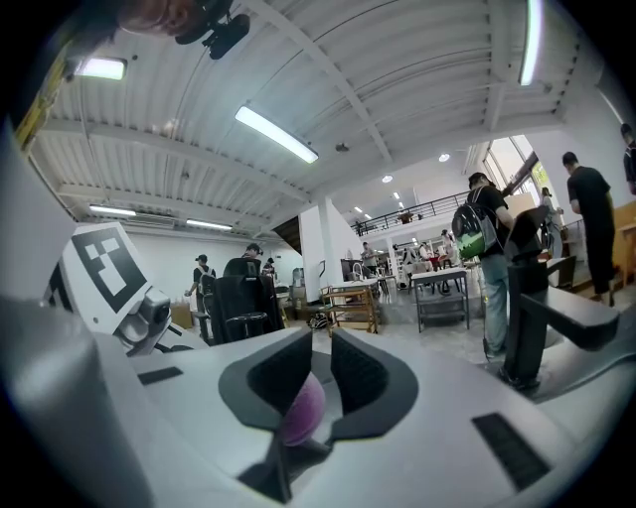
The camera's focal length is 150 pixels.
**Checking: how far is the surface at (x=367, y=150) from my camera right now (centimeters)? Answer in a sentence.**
Seen from the camera, the surface at (x=367, y=150) lies at a depth of 220.2 cm.

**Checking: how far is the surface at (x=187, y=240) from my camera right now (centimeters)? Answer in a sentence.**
Seen from the camera, the surface at (x=187, y=240) lies at a depth of 351.5 cm.

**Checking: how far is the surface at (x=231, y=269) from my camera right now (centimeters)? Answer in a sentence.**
Seen from the camera, the surface at (x=231, y=269) lies at a depth of 101.8 cm.

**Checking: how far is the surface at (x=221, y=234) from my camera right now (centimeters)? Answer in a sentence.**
Seen from the camera, the surface at (x=221, y=234) lies at a depth of 420.3 cm.

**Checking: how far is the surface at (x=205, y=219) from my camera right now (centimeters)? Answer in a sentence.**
Seen from the camera, the surface at (x=205, y=219) lies at a depth of 329.4 cm.

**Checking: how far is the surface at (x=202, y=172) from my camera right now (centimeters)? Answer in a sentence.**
Seen from the camera, the surface at (x=202, y=172) lies at a depth of 203.7 cm.

